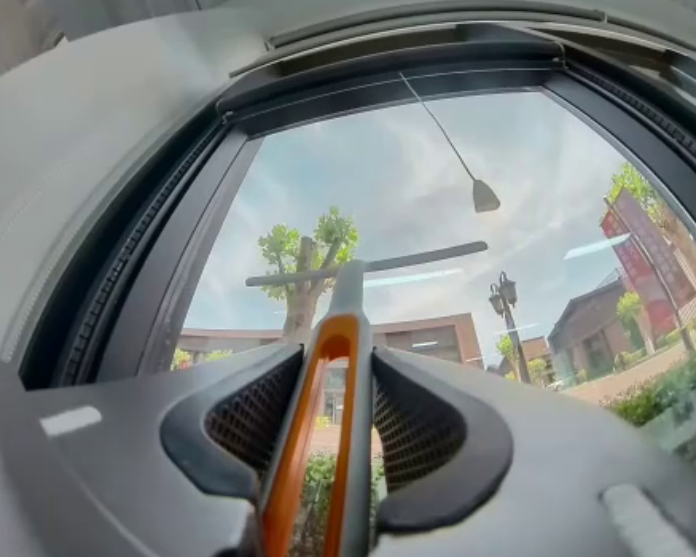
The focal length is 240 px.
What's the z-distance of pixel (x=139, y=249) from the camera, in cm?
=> Close to 26.0 centimetres.
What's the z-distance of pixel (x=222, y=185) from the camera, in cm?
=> Close to 42.4 centimetres.
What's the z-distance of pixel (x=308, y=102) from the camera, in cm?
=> Close to 40.8 centimetres.
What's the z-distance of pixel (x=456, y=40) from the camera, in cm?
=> Close to 67.9 centimetres.
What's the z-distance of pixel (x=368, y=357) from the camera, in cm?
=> Close to 10.3 centimetres.
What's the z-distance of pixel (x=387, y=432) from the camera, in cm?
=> Close to 9.0 centimetres.
